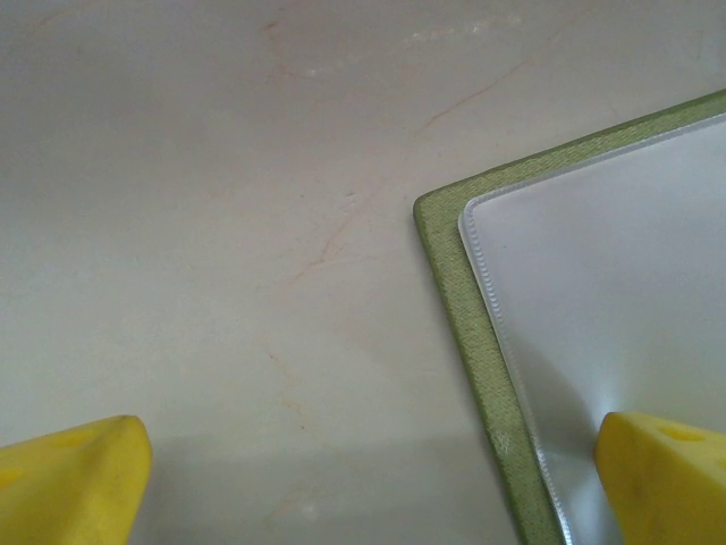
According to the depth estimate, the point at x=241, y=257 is 10.7 cm from the camera.
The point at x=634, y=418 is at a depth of 8.5 cm.
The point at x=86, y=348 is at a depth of 11.2 cm.
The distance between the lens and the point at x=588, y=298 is 9.7 cm.
